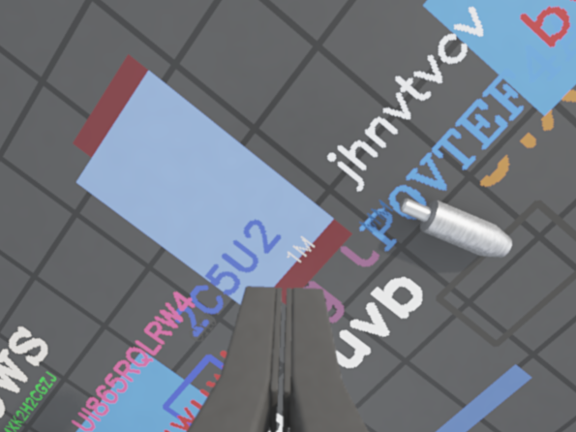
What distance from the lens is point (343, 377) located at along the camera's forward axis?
0.598ft

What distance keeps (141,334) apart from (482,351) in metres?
0.146

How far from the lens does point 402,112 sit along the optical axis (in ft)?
0.493

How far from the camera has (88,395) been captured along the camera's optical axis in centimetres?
19.4

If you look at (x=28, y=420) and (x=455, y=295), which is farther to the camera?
(x=28, y=420)

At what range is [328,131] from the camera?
15.4 cm

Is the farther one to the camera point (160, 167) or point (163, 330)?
point (163, 330)

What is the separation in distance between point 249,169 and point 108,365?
113mm

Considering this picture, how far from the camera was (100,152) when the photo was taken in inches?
6.35

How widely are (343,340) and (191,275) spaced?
0.229 ft

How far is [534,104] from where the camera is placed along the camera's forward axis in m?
0.147

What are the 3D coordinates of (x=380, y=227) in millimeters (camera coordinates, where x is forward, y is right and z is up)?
(162, 36, -4)

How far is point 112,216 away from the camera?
0.552 ft

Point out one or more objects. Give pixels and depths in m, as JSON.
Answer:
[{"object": "plug", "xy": [459, 228], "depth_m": 0.148}]

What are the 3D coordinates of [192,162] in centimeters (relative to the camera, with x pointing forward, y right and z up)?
(16.0, -3.7, 2.1)

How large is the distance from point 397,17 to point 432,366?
13.9 centimetres

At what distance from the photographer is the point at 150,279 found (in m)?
0.175
